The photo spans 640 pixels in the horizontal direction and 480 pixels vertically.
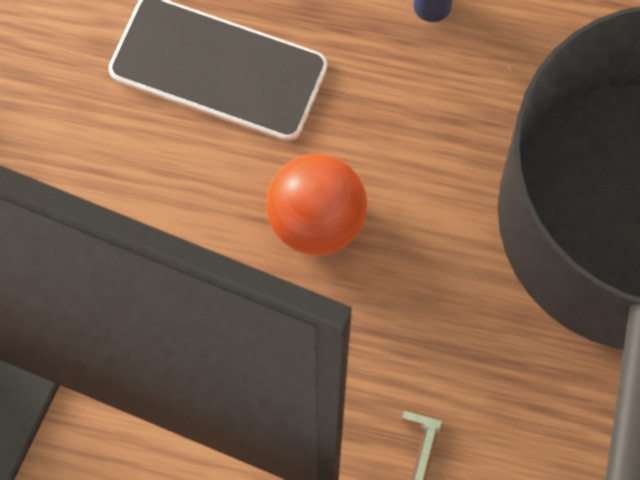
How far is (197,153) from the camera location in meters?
1.01

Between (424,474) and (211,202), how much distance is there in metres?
0.23

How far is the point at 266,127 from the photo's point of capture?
1.01m

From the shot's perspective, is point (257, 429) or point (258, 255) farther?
point (258, 255)

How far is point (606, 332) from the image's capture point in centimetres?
93.9

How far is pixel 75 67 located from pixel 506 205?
321 mm

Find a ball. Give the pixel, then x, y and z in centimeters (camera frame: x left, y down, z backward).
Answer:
[316, 204], at (0.2, -2.3, -93.1)

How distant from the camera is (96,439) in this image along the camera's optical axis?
0.95m

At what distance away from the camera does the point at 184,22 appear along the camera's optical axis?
40.67 inches

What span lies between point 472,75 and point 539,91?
9.5 cm

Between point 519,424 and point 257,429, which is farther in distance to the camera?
point 519,424

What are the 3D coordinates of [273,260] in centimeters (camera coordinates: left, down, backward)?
(3.1, 1.4, -98.7)

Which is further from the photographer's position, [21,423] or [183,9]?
[183,9]

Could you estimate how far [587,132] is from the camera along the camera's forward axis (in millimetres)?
1012

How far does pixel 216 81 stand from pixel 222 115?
0.03m

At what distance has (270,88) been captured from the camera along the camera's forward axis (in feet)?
3.34

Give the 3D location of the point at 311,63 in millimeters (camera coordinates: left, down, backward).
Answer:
(6, -123, -1023)

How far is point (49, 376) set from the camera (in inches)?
32.40
